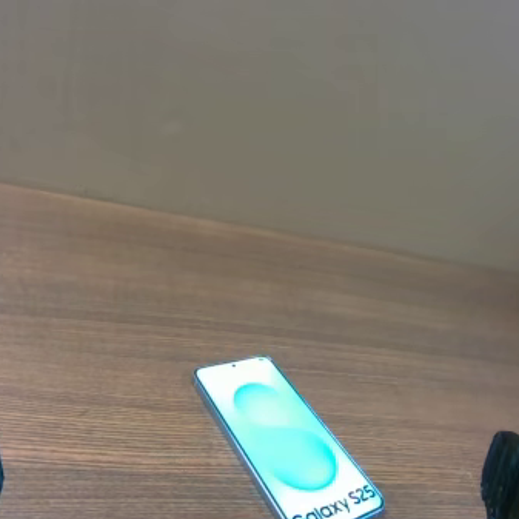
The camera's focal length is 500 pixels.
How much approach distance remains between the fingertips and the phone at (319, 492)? About 146 mm along the axis.
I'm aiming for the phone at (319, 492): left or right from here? Right, judging by the image.
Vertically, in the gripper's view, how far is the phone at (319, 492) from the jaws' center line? Estimate: 179 mm down.
